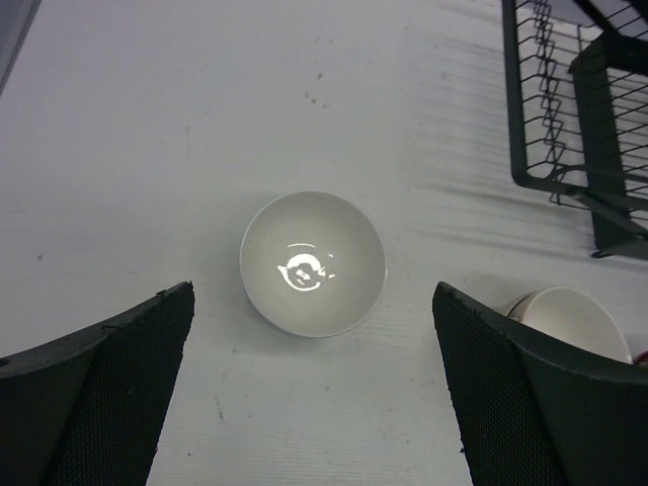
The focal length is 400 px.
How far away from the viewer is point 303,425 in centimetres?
35.2

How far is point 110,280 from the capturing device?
354mm

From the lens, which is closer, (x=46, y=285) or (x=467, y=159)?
(x=46, y=285)

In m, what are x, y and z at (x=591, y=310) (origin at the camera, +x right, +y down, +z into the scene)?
(0.239, 0.059, 0.358)

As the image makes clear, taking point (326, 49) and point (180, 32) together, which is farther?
point (326, 49)

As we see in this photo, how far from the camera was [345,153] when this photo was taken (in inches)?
17.35

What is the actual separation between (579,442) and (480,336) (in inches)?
1.51

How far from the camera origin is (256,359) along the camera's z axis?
36.0cm

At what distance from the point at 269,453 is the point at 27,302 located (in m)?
0.246

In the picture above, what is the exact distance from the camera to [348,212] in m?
0.329

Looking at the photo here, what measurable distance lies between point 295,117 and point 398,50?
0.175 meters

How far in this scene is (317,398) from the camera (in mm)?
362

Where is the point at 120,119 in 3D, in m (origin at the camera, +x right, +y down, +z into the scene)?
(-0.214, -0.129, 0.399)

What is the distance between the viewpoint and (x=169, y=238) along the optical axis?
375 millimetres

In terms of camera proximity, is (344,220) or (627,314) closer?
(344,220)

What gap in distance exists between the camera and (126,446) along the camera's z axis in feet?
0.314

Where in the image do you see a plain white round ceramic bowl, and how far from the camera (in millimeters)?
[313, 262], 369 millimeters

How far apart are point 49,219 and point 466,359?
0.390 m
